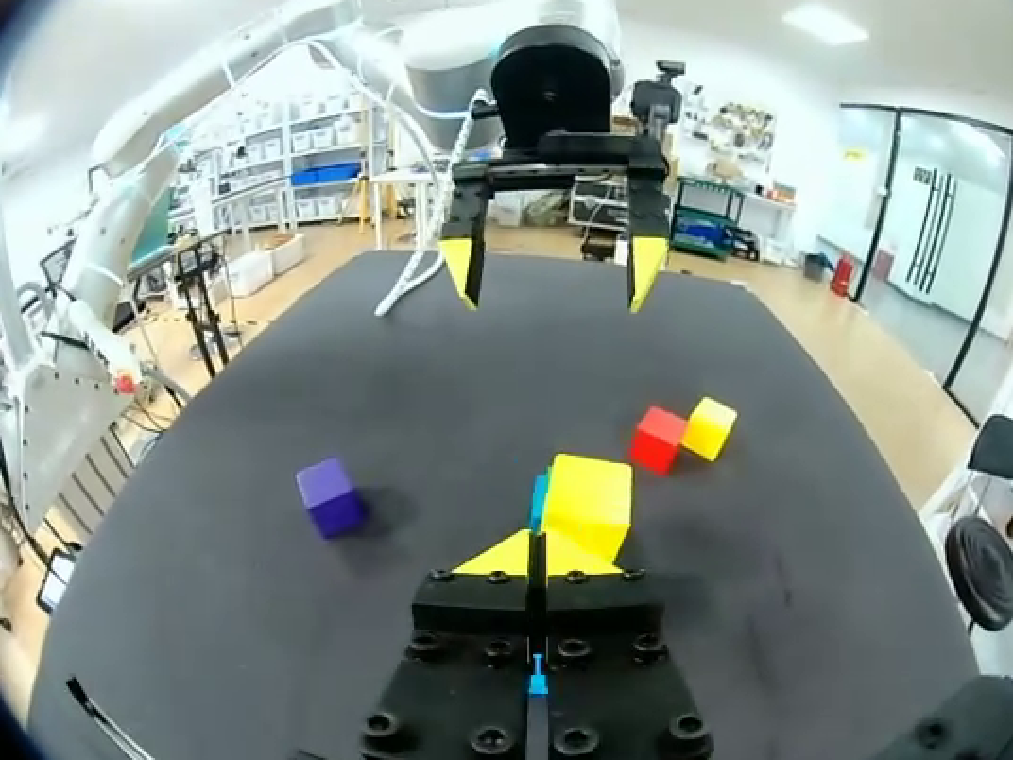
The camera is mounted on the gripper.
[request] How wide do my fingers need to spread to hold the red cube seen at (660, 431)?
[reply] 31 mm
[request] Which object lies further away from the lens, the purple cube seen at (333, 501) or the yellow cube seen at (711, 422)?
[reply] The yellow cube
